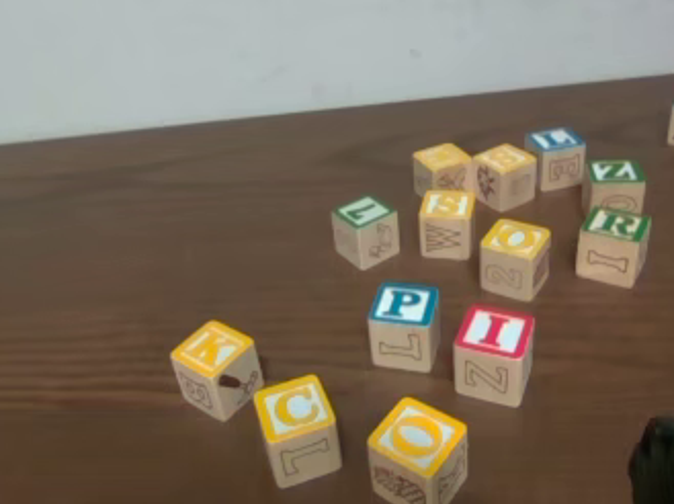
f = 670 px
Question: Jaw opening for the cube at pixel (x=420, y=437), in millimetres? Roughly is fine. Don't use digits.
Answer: Forty-one millimetres

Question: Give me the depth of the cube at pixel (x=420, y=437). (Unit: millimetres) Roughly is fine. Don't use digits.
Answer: Two hundred fifty-eight millimetres

